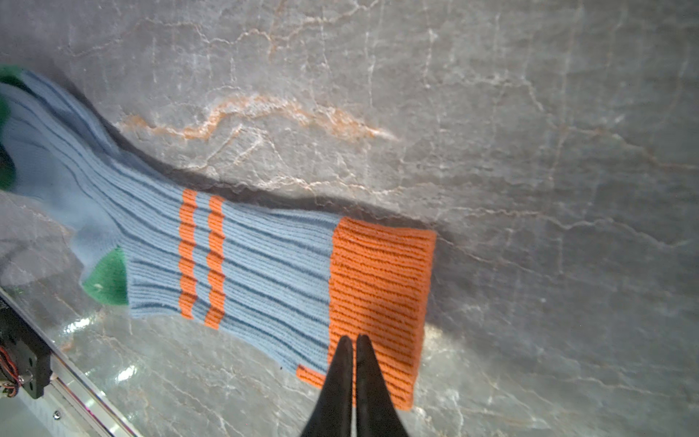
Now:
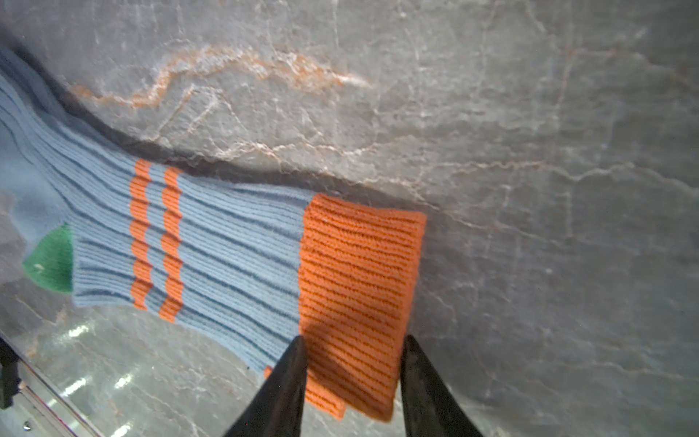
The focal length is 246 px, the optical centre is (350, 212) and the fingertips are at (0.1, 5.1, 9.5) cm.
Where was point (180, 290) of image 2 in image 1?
[222, 300]
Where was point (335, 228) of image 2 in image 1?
[359, 246]
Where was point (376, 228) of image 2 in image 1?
[394, 245]
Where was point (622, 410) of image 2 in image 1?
[602, 418]
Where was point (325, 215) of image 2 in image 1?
[351, 236]
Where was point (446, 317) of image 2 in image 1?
[456, 333]
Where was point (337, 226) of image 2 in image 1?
[361, 244]
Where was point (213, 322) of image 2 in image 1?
[252, 328]
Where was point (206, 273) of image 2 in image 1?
[246, 285]
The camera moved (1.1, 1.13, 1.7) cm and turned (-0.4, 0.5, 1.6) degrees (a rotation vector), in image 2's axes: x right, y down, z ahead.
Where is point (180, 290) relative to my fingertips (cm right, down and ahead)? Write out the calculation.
In image 1: (222, 300)
Lens distortion: small
Without the rotation = (222, 300) rotated by (0.4, -0.5, -1.6) degrees = (222, 302)
Disparity in x = 222 − 180 = 42 px
Pixels from centre = 222 − 350 = -128 px
Depth = (focal length × move right − pixels from centre × move ahead) / disparity = (246 × 1.1 − (-128) × 1.7) / 42 = (270.6 − (-217.6)) / 42 = 488.2 / 42 = 11.6 cm
Right of the camera ≈ -8.1 cm
Down from the camera ≈ 3.4 cm
Offset = (right, down, depth) − fingertips = (-8.1, 3.4, 11.6) − (0.1, 5.1, 9.5) = (-8.2, -1.7, 2.1) cm
Between the fingers? no
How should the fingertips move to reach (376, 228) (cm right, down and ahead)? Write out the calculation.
In image 1: (394, 245)
Lens distortion: small, but non-square pixels can throw off triangulation
Depth by eye ≈ 8.3 cm
Right of the camera = (x − centre x) × depth / focal length = (376 − 350) × 8.3 / 246 = 0.9 cm
Down from the camera = (y − centre y) × depth / focal length = (228 − 212) × 8.3 / 246 = 0.5 cm
Offset = (right, down, depth) − fingertips = (0.9, 0.5, 8.3) − (0.1, 5.1, 9.5) = (0.8, -4.6, -1.2) cm
Between the fingers? no
